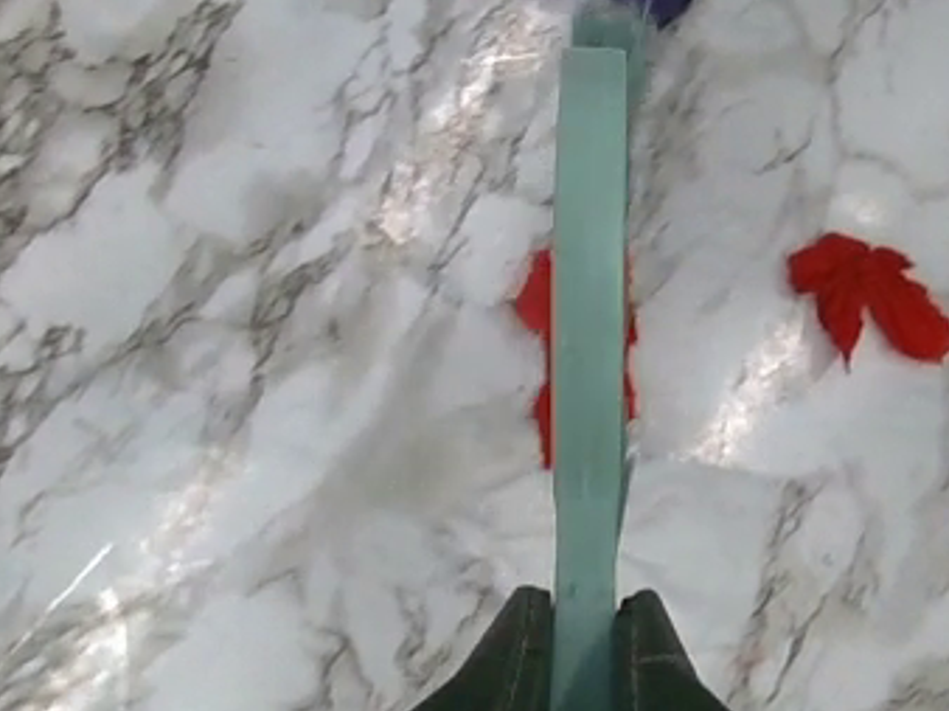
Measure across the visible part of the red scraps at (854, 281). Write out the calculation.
True size ≈ 5.9 cm
Edges: (823, 237), (909, 358)
Size in the image = sqrt((909 - 823)^2 + (358 - 237)^2) = 148 px
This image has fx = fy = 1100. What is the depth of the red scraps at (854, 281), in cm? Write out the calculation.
Distance = focal length * true size / size in the image = 1100 * 5.9 / 148 = 43.9 cm
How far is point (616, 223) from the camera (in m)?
0.150
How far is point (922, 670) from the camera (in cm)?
44.4
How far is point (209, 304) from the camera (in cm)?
36.6
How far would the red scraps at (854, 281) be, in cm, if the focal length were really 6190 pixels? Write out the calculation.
Distance = focal length * true size / size in the image = 6190 * 5.9 / 148 = 246.8 cm
